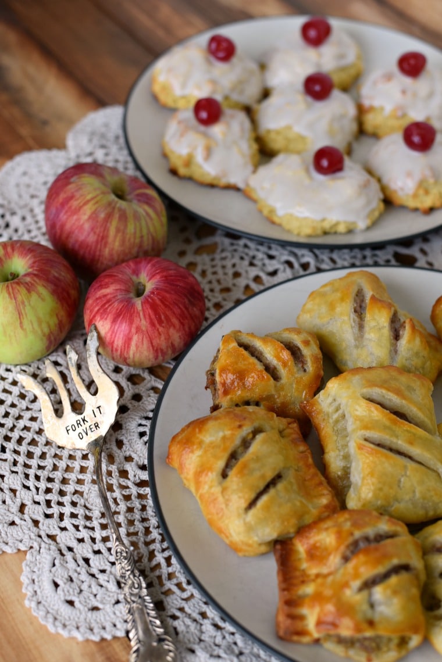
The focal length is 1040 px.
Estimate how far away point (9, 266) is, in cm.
56.5
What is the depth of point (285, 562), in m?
0.46
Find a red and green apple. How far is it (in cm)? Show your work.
Pixel: (144, 311)
Endpoints: (85, 325), (203, 295)
Apparent size = √((203 - 85)² + (325 - 295)²) = 122 px
Physical size ≈ 6.4 cm
Distance from the camera = focal length · physical size / apparent size = 1040 · 6.4 / 122 = 54.6 cm
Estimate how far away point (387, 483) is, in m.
0.47
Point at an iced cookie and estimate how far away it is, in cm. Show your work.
Pixel: (315, 193)
Endpoints: (248, 185), (381, 200)
Apparent size = √((381 - 248)² + (200 - 185)²) = 134 px
Physical size ≈ 8.0 cm
Distance from the camera = focal length · physical size / apparent size = 1040 · 8.0 / 134 = 62.1 cm
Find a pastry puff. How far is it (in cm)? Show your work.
Pixel: (250, 476)
Endpoints: (185, 426), (310, 520)
Apparent size = √((310 - 185)² + (520 - 426)²) = 156 px
Physical size ≈ 7.2 cm
Distance from the camera = focal length · physical size / apparent size = 1040 · 7.2 / 156 = 48.0 cm
